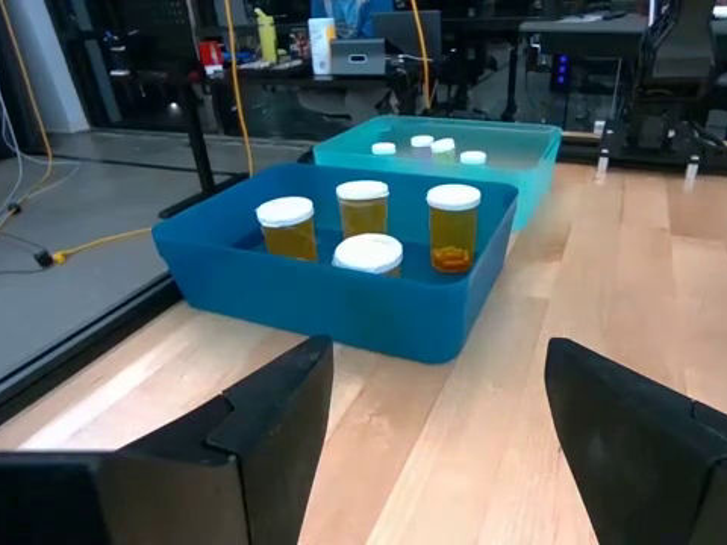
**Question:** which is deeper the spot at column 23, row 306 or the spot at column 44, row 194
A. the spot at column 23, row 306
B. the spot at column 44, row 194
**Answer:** B.

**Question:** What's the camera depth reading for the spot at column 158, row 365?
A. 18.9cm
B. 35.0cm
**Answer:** B.

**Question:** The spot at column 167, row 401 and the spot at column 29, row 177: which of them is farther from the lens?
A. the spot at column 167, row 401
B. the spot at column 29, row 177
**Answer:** B.

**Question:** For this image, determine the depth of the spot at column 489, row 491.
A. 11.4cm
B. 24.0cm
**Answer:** B.

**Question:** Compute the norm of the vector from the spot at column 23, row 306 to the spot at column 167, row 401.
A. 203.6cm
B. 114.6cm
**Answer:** A.

